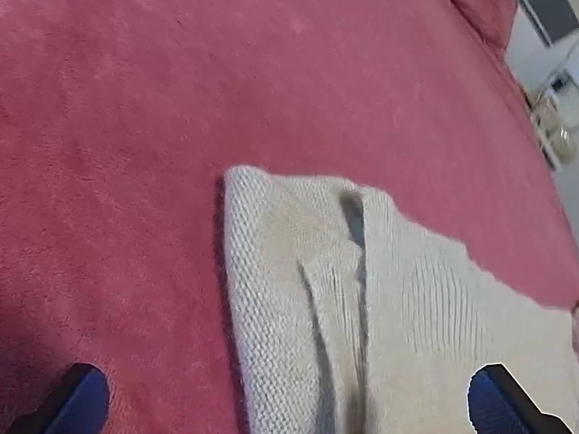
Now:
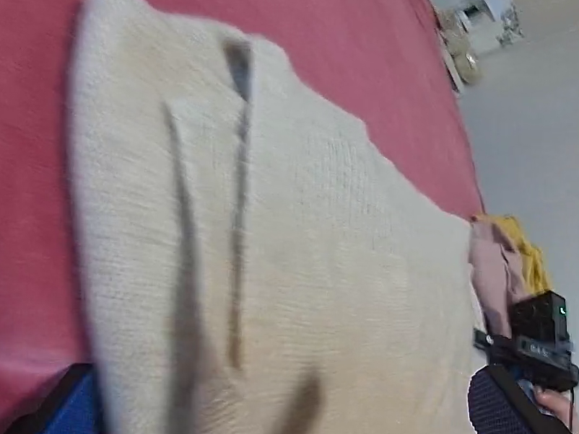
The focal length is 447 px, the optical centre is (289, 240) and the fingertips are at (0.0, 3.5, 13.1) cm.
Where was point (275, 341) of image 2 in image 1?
out of view
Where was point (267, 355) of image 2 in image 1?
out of view
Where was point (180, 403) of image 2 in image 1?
out of view
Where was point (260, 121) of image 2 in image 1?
[375, 267]
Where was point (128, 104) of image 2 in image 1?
[271, 271]
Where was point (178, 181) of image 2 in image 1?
[315, 330]
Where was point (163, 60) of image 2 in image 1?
[294, 228]
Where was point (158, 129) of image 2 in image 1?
[296, 288]
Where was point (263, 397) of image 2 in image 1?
out of view
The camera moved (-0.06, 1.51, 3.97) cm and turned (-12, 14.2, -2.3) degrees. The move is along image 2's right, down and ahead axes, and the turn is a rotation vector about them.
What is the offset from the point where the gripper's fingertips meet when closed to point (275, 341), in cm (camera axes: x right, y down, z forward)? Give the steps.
Match in image 1: out of view, so can't triangulate
Depth ≈ 14.9 cm
Right of the camera = (x − centre x) × depth / focal length = (275 − 289) × 14.9 / 447 = -0.5 cm
Down from the camera = (y − centre y) × depth / focal length = (341 − 240) × 14.9 / 447 = 3.4 cm
Offset = (right, down, depth) − fingertips = (-0.5, 3.4, 14.9) − (0.0, 3.5, 13.1) = (-0.5, -0.1, 1.8) cm
Between the fingers? no
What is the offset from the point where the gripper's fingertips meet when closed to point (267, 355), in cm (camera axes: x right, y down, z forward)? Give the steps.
Match in image 1: out of view, so can't triangulate
Depth ≈ 14.4 cm
Right of the camera = (x − centre x) × depth / focal length = (267 − 289) × 14.4 / 447 = -0.7 cm
Down from the camera = (y − centre y) × depth / focal length = (355 − 240) × 14.4 / 447 = 3.7 cm
Offset = (right, down, depth) − fingertips = (-0.7, 3.7, 14.4) − (0.0, 3.5, 13.1) = (-0.7, 0.2, 1.3) cm
Between the fingers? maybe
